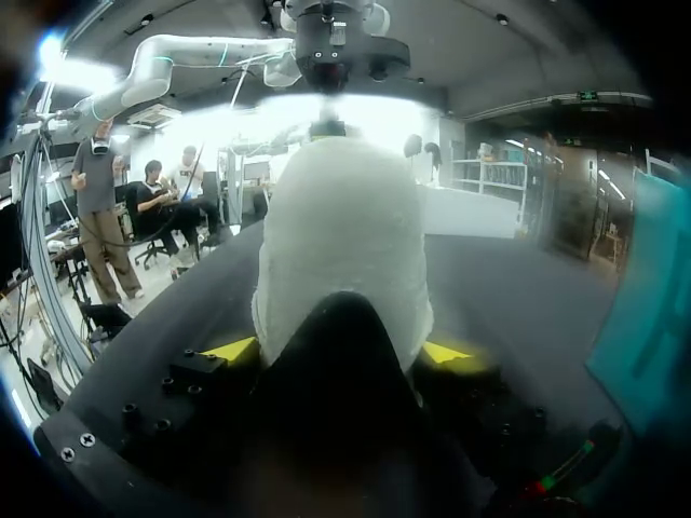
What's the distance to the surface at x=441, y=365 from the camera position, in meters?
0.077 m.

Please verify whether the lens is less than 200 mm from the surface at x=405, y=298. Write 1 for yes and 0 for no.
1

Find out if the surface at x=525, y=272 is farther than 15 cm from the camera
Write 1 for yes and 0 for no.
1

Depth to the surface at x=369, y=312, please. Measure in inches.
The surface at x=369, y=312 sits about 3.1 in away.

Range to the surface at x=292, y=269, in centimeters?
The camera is 8.5 cm from the surface at x=292, y=269.

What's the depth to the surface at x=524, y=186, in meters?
2.311 m.

